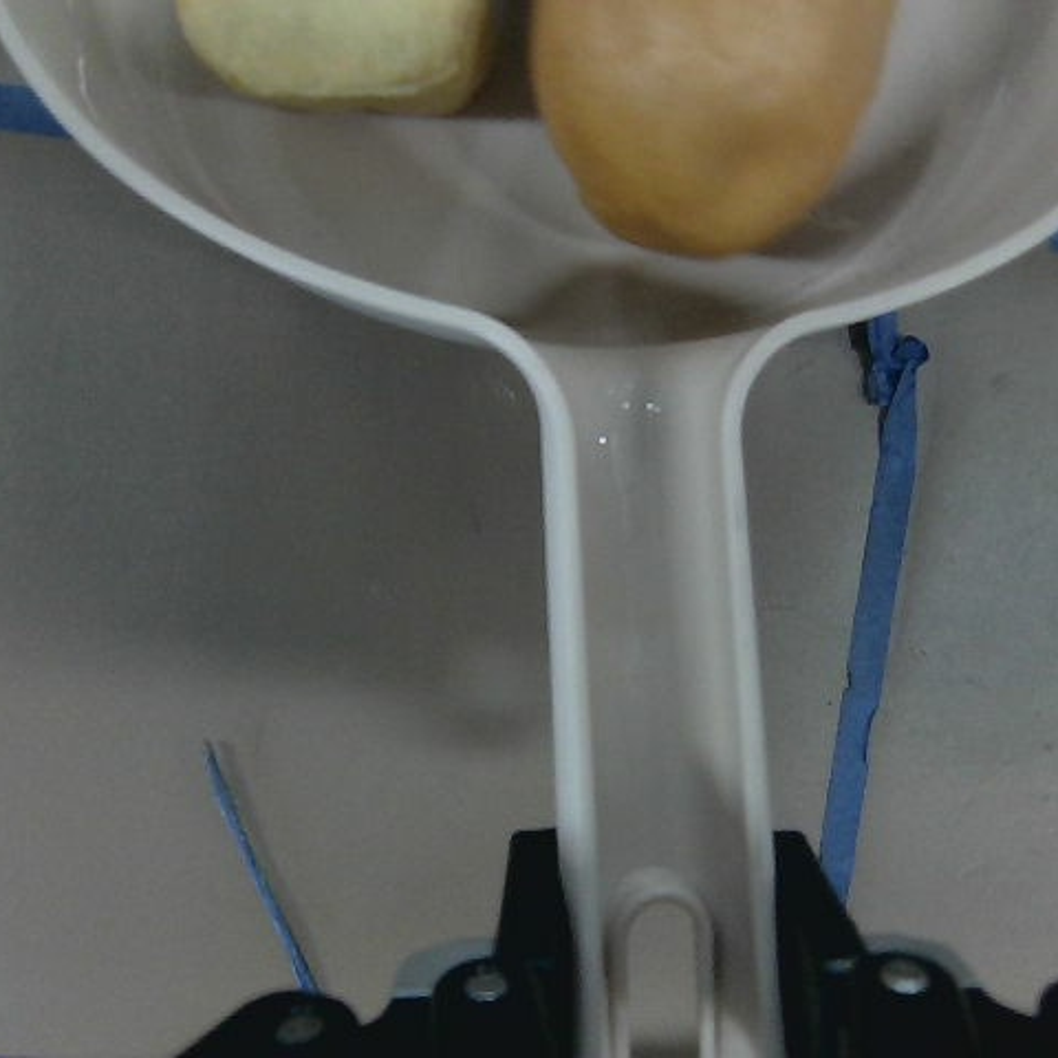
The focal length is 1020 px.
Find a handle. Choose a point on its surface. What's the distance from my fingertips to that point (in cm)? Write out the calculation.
Where the fingertips would meet: at (658, 899), depth ≈ 16.0 cm
Handle: at (657, 726), depth ≈ 14.8 cm
Forward = object depth - fingertip depth = 14.8 - 16.0 = -1.2 cm
Right of the fingertips ≈ -0.1 cm
Down from the fingertips ≈ -2.9 cm
Straight-line distance = sqrt(forward^2 + right^2 + down^2) = sqrt((-1.2)^2 + (-0.1)^2 + (-2.9)^2) = 3.1 cm
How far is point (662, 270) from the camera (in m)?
0.214
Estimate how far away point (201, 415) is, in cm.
23.9
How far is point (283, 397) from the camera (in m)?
0.240
